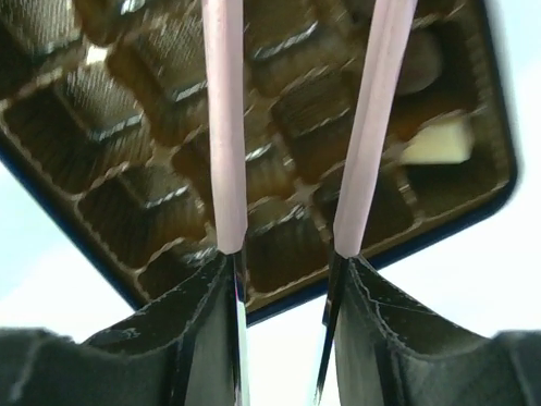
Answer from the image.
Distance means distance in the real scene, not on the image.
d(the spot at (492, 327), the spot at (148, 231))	0.257 m.
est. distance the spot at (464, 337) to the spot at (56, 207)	0.160 m.
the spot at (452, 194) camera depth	0.215 m.
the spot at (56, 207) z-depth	0.184 m.
